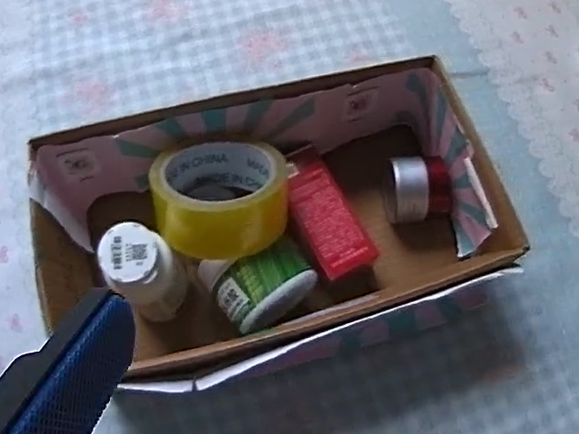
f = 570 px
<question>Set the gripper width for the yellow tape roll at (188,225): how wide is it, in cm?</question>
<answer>8.8 centimeters</answer>
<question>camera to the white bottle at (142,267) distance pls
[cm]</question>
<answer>31.1 centimeters</answer>
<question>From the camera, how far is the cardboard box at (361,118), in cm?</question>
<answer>46.1 centimeters</answer>
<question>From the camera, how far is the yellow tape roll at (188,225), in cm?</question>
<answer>34.5 centimeters</answer>
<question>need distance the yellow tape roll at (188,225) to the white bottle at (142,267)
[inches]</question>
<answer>1.8 inches</answer>
